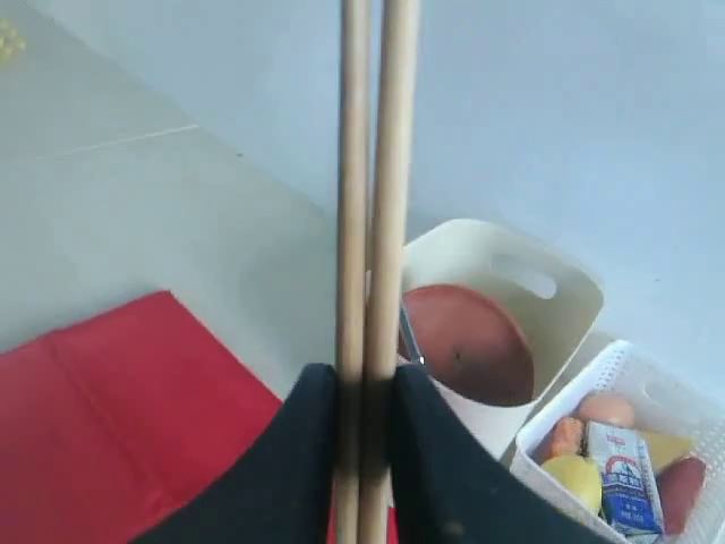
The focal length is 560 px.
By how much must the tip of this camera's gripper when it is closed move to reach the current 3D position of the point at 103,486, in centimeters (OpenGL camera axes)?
(-20.5, -15.4, -32.8)

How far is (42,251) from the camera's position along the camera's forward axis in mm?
674

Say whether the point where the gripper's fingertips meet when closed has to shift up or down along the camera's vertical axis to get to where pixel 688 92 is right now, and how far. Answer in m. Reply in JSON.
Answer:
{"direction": "up", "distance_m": 0.164}

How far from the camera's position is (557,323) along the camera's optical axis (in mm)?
597

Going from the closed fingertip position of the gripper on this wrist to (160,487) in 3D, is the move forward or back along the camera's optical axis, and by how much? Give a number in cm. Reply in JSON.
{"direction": "forward", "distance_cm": 33.6}

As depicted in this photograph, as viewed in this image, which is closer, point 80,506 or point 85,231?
point 80,506

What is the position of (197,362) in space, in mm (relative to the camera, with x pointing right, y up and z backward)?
(-163, -113, -564)

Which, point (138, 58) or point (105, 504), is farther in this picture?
point (138, 58)

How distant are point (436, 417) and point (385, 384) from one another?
0.016 m

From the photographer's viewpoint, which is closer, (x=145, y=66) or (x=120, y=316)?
(x=120, y=316)

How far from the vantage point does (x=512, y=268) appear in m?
0.631

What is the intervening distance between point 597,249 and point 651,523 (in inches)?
9.82

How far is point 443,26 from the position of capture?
61.0cm

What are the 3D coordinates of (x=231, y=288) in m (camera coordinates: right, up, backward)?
(-0.155, -0.046, -0.678)

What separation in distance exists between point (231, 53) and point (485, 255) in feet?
1.757

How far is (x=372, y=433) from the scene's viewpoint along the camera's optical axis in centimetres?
10.8

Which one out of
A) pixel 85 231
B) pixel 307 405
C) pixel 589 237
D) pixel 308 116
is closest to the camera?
pixel 307 405

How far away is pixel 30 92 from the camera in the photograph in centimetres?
100.0

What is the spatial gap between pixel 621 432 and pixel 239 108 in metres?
0.718

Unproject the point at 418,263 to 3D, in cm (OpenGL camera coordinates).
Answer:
(6.1, -1.4, -57.5)

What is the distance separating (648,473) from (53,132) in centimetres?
93.3

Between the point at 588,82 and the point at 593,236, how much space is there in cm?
15.2

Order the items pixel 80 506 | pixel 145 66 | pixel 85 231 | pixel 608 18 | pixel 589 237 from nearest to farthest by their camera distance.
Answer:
1. pixel 80 506
2. pixel 608 18
3. pixel 589 237
4. pixel 85 231
5. pixel 145 66

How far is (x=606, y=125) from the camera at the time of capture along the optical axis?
523mm

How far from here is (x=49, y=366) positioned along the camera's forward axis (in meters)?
0.530

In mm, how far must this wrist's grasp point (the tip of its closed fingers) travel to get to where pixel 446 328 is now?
403

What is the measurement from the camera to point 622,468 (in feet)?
1.614
